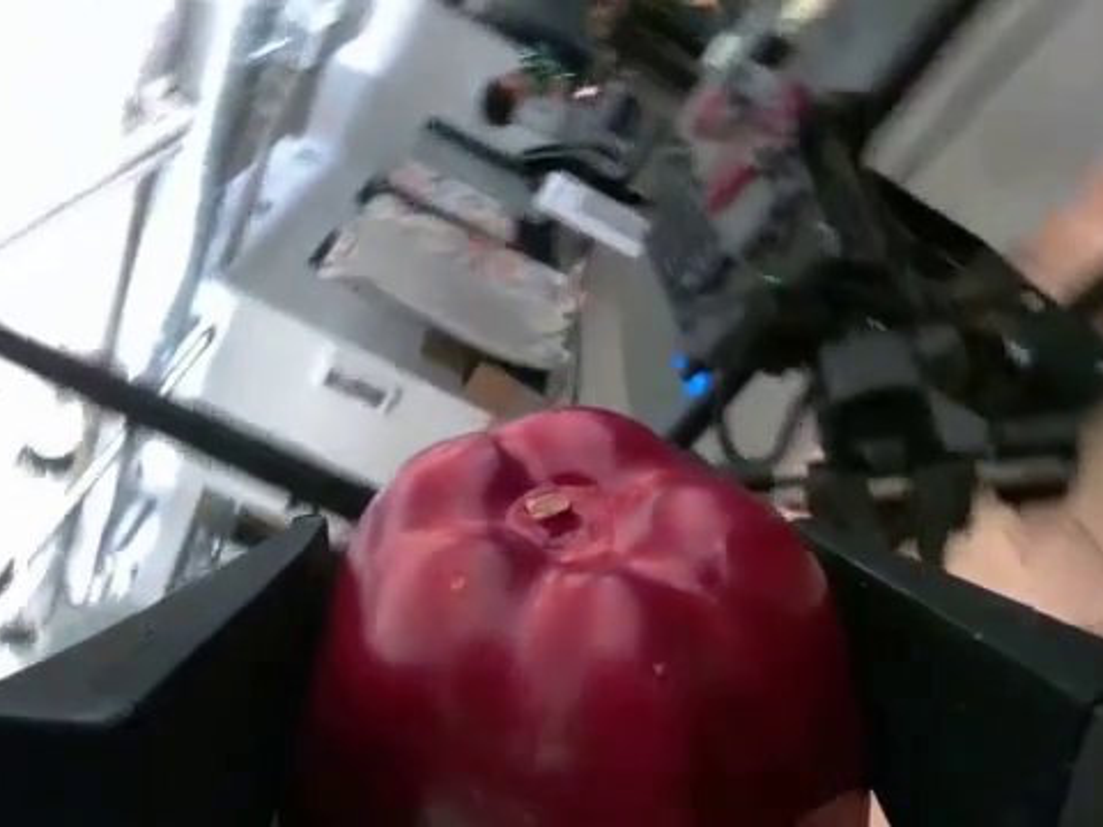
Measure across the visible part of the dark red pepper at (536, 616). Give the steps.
True size ≈ 5.9 cm
Edge pixels: (329, 616), (837, 616)
Size in the image = 837 − 329 = 508 px
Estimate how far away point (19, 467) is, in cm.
393.3
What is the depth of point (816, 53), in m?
0.851
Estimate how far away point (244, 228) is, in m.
4.793
